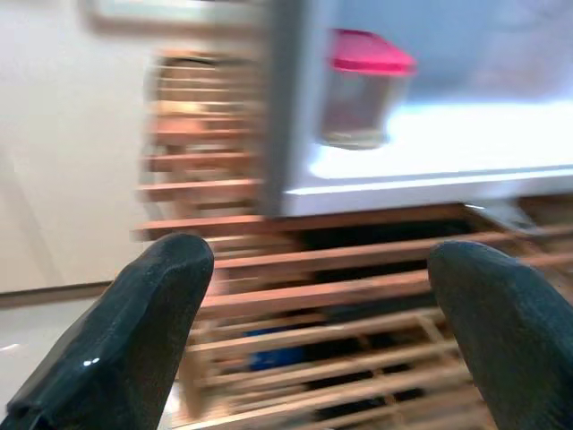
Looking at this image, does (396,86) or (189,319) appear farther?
(396,86)

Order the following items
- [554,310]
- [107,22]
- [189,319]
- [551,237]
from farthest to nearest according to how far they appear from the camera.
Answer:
[107,22], [551,237], [189,319], [554,310]

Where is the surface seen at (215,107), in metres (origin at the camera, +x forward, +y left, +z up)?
(0.401, 0.083, 0.119)

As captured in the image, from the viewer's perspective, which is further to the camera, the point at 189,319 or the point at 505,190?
the point at 505,190

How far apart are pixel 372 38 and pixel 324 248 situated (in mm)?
168

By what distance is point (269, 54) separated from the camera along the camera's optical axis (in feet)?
0.626

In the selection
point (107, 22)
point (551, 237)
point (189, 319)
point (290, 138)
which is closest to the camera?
point (189, 319)

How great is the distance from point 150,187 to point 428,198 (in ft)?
0.730

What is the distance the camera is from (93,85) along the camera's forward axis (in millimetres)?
579

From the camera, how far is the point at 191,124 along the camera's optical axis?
374mm

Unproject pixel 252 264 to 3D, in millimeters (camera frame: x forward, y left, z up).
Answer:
(234, 24, -31)

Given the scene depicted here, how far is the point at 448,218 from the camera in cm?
30.8

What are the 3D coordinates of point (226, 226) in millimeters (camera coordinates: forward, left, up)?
(264, 47, -8)

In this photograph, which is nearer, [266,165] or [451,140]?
[266,165]

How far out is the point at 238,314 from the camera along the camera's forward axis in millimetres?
220

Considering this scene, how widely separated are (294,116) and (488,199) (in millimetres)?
191

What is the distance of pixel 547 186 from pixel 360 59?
212mm

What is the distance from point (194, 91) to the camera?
442 millimetres

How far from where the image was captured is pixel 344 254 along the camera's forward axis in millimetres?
250

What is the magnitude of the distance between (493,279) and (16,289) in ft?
3.329

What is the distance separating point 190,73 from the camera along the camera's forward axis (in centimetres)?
50.0

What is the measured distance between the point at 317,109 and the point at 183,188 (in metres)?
0.127

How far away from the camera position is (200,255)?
0.091 meters
